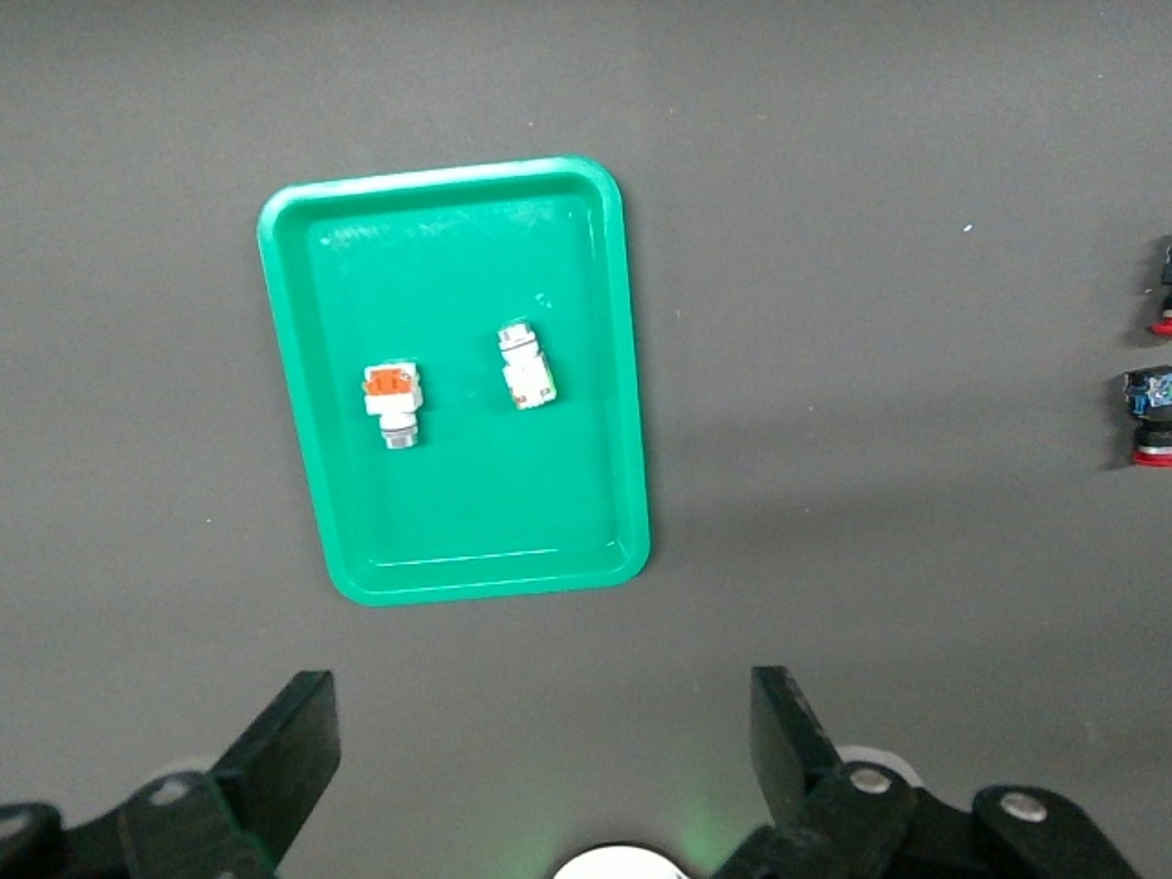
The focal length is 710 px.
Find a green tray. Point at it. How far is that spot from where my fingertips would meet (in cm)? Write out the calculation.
Where the fingertips would meet: pixel (546, 715), depth ≈ 16.4 cm
Green tray: pixel (477, 522), depth ≈ 59.5 cm
Ahead = object depth - fingertip depth = 59.5 - 16.4 = 43.1 cm
Right of the fingertips ≈ -8.5 cm
Down from the fingertips ≈ 0.1 cm
Straight-line distance = sqrt(ahead^2 + right^2 + down^2) = sqrt(43.1^2 + (-8.5)^2 + 0.1^2) = 43.9 cm
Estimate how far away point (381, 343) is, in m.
0.555
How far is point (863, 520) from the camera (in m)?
0.597
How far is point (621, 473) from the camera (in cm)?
56.1
